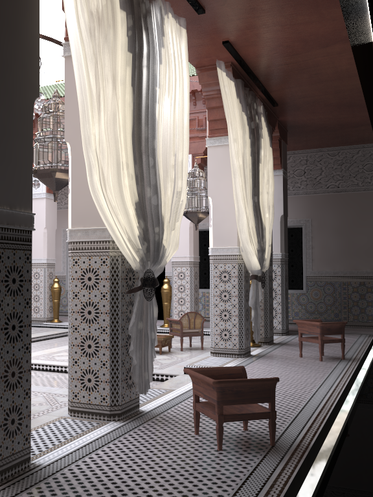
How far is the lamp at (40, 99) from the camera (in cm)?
426.5
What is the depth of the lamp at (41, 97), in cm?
404.0
